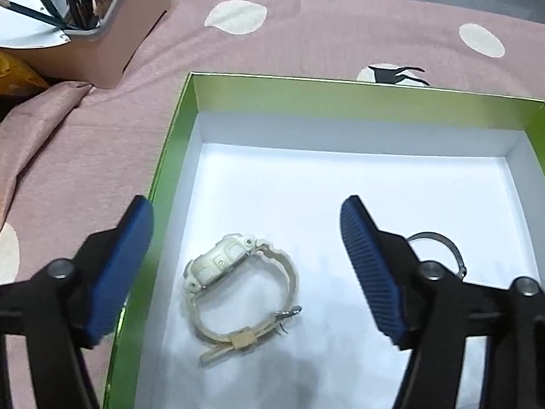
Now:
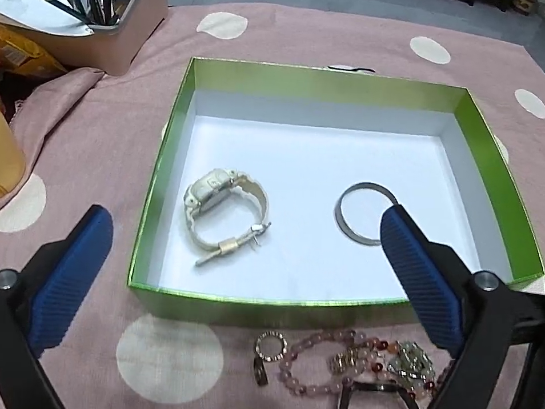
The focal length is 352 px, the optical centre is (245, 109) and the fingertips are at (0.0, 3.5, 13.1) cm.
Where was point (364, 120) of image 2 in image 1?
[417, 142]
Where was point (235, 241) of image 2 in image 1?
[252, 334]
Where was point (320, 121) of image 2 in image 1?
[360, 143]
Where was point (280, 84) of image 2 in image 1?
[307, 99]
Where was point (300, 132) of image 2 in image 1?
[337, 161]
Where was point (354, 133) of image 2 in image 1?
[402, 158]
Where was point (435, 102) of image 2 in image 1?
[502, 118]
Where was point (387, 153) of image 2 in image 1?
[442, 183]
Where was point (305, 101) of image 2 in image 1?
[340, 119]
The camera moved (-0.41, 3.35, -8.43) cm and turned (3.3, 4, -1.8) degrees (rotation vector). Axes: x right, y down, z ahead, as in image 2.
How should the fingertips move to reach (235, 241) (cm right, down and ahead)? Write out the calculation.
In image 1: (252, 334)
Lens distortion: too large to triangulate
Depth ≈ 23.6 cm
Right of the camera ≈ -0.7 cm
Down from the camera ≈ 9.3 cm
From the fingertips = (right, down, depth) - fingertips = (-0.7, 9.3, 23.6) - (0.0, 3.5, 13.1) = (-0.7, 5.8, 10.5) cm
Between the fingers? no
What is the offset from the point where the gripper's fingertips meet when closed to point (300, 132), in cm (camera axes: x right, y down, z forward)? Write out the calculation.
In image 1: (337, 161)
Lens distortion: small
Without the rotation = (337, 161) rotated by (-3.3, -4, 1.8) degrees = (310, 183)
Shift in y = 183 - 132 = 51 px
Pixels from centre = 183 - 109 = 74 px
Depth = (focal length · move down - pixels from centre · move ahead) / shift = (352 · 3.35 - 74 · (-8.43)) / 51 = (1179.2 - (-623.82)) / 51 = 1803.02 / 51 = 35.4 cm
Right of the camera = (x - centre x) · depth / focal length = (300 - 245) · 35.4 / 352 = 5.5 cm
Down from the camera = (y - centre y) · depth / focal length = (132 - 109) · 35.4 / 352 = 2.3 cm
From the fingertips = (right, down, depth) - fingertips = (5.5, 2.3, 35.4) - (0.0, 3.5, 13.1) = (5.5, -1.2, 22.3) cm
Between the fingers? no
